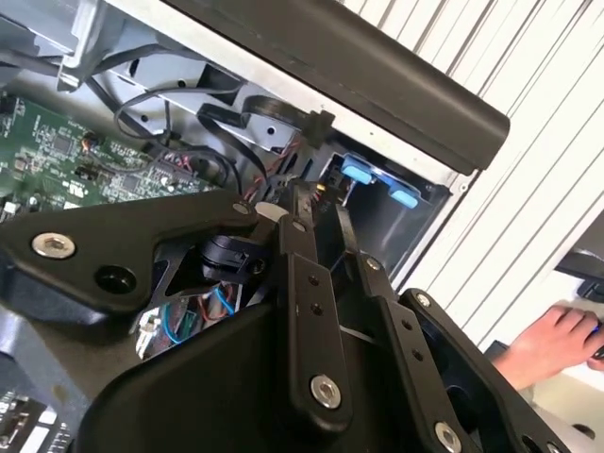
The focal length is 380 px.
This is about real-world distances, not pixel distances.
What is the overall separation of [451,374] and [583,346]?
67.0cm

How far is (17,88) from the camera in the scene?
294 millimetres

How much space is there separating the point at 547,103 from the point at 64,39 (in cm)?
40.3

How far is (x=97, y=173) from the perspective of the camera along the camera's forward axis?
317 mm

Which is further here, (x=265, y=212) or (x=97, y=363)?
(x=265, y=212)

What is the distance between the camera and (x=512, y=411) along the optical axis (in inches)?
3.29

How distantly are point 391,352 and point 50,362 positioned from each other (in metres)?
0.067

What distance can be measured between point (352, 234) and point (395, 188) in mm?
78

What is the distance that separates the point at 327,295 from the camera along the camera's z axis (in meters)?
0.091

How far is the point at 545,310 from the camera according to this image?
625 mm

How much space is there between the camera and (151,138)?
30.9 cm

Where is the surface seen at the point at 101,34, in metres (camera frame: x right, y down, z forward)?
(-0.097, -0.093, 0.180)

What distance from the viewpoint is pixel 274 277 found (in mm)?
100

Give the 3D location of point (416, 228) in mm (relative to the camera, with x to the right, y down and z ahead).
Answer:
(70, 2, 226)

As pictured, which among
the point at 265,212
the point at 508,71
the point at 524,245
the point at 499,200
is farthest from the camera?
the point at 524,245

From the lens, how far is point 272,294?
0.321ft

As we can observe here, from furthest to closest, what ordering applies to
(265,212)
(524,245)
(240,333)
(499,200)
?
(524,245)
(499,200)
(265,212)
(240,333)

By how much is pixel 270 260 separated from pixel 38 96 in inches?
11.76

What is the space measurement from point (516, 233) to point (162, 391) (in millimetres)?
451

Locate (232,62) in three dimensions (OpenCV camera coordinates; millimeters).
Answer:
(-30, -71, 164)

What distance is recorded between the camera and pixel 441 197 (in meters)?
0.211

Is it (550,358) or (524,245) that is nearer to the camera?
(524,245)

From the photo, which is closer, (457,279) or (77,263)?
(77,263)
